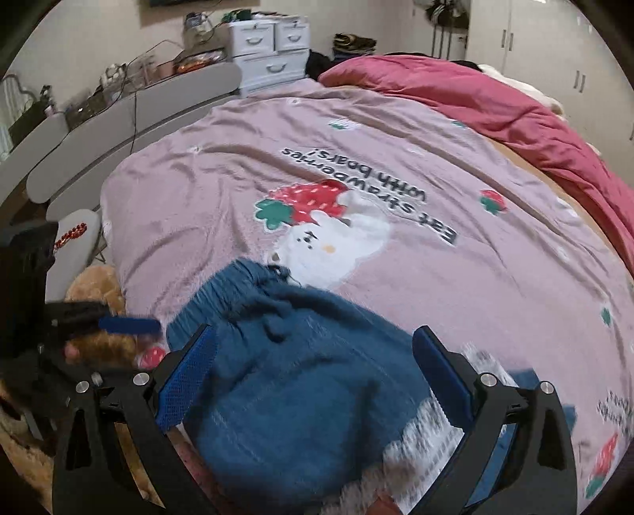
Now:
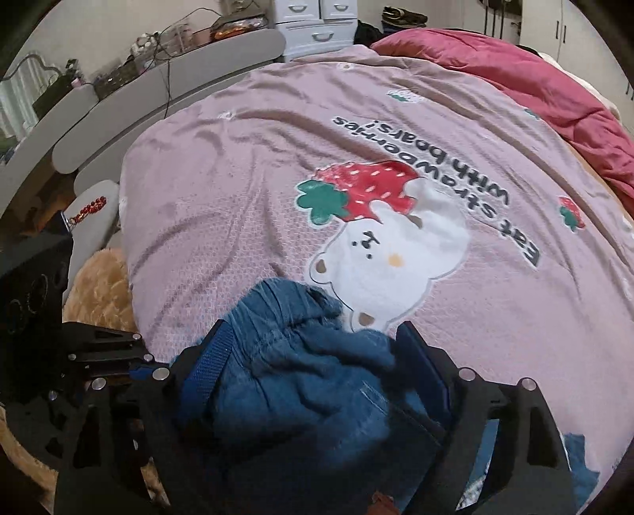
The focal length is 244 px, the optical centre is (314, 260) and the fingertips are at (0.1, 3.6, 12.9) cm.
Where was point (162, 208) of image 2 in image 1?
[147, 226]
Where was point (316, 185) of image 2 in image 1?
[269, 203]
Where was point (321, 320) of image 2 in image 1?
[278, 280]
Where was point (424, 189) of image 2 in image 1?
[353, 198]
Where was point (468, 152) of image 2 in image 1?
[393, 165]
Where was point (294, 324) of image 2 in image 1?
[260, 283]
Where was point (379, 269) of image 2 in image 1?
[318, 255]
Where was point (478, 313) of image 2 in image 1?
[397, 278]
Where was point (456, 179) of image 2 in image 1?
[380, 188]
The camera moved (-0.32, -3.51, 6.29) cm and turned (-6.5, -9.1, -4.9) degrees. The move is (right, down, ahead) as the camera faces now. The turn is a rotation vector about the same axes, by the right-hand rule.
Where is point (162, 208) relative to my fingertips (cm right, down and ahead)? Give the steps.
Same point in image 1: (147, 226)
Lens distortion: too large to triangulate
Depth ≈ 21.5 cm
Right of the camera ≈ -15.9 cm
Down from the camera ≈ -5.5 cm
From the fingertips = (right, down, depth) - fingertips = (-15.9, -5.5, 21.5) - (0.1, 3.6, 12.9) = (-16.0, -9.1, 8.6) cm
If I closed now, would that point be between the fingertips? no
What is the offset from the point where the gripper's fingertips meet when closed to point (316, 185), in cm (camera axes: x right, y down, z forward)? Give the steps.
Same point in image 1: (269, 203)
Lens distortion: too large to triangulate
Depth ≈ 21.1 cm
Right of the camera ≈ 0.2 cm
Down from the camera ≈ -6.7 cm
From the fingertips = (right, down, depth) - fingertips = (0.2, -6.7, 21.1) - (0.1, 3.6, 12.9) = (0.1, -10.3, 8.2) cm
If I closed now, would that point be between the fingertips? no
